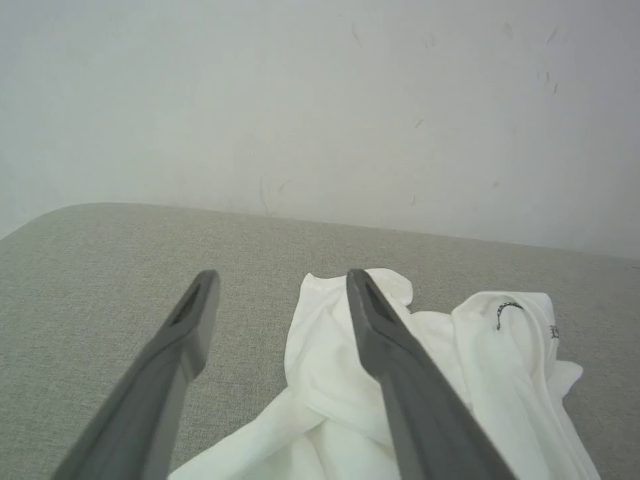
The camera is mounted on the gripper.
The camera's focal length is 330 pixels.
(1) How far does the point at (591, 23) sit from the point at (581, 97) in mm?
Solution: They're about 99 mm apart.
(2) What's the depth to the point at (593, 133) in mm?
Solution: 520 mm or so.
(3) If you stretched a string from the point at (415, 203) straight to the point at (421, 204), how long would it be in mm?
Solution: 11 mm
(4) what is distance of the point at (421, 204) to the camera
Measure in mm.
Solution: About 587 mm from the camera.
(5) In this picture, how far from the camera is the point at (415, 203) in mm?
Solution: It's 587 mm away.
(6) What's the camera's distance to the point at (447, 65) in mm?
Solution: I'd estimate 468 mm.
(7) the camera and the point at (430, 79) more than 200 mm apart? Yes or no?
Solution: Yes.
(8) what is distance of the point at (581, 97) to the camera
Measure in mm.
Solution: I'd estimate 491 mm.
